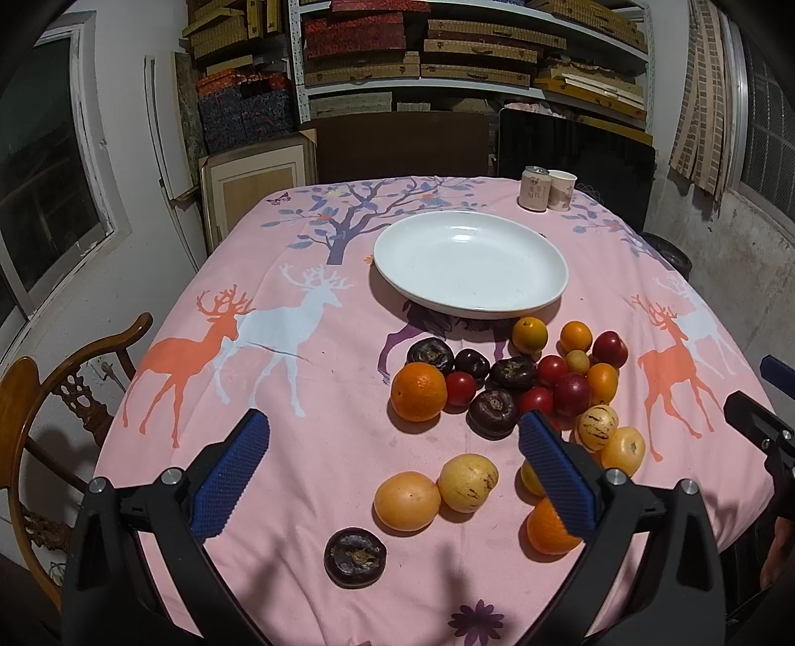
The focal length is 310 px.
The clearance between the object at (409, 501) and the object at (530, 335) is 0.16 m.
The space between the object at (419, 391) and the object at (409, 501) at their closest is 0.05 m.
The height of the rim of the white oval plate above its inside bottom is 0.03 m.
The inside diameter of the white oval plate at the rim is 0.25 m.
